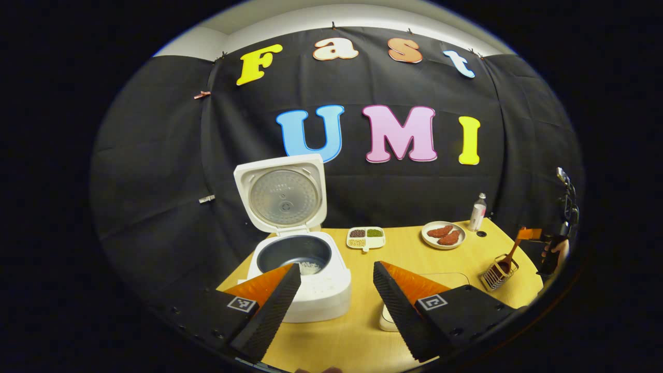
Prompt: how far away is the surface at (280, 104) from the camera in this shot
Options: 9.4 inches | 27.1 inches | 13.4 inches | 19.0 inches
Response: 27.1 inches

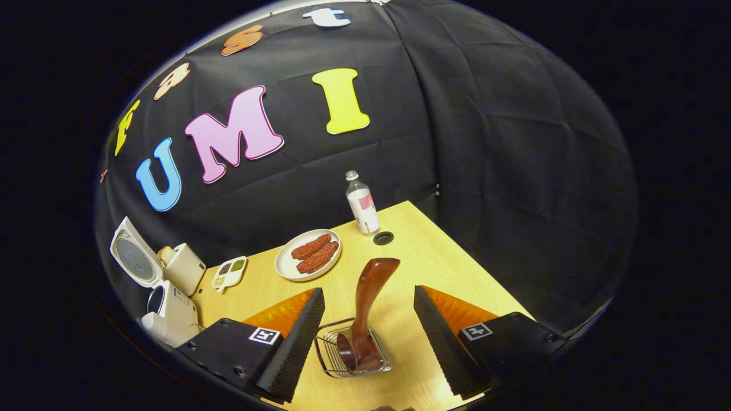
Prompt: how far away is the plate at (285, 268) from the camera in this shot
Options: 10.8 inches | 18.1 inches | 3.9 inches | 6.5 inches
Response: 18.1 inches

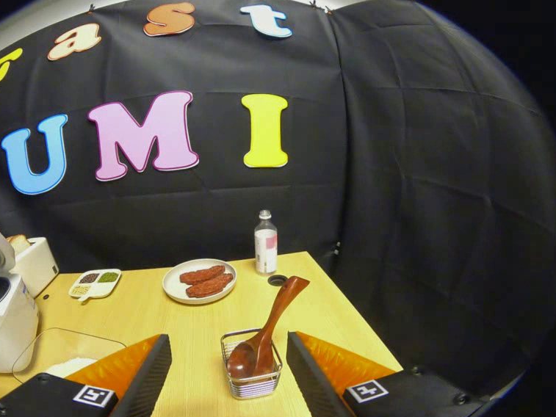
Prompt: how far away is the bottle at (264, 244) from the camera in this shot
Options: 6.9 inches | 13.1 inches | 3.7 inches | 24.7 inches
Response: 24.7 inches

